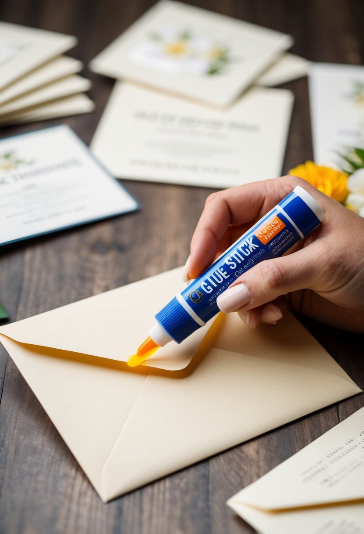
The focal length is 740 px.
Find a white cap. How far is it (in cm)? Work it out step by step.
Position in the image: (310, 202)
Edges: (296, 186), (324, 219)
Size in the image = sqrt((324 - 296)**2 + (219 - 186)**2) = 43 px
True size ~ 2.0 cm
Depth = focal length * true size / size in the image = 740 * 2.0 / 43 = 34.4 cm
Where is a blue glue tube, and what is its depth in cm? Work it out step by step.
Position in the image: (232, 267)
Edges: (128, 362), (314, 198)
Size in the image = sqrt((314 - 128)**2 + (362 - 198)**2) = 248 px
True size ~ 11.8 cm
Depth = focal length * true size / size in the image = 740 * 11.8 / 248 = 35.2 cm
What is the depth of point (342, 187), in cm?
41.1
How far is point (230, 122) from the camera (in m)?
0.524
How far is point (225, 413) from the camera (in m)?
0.345
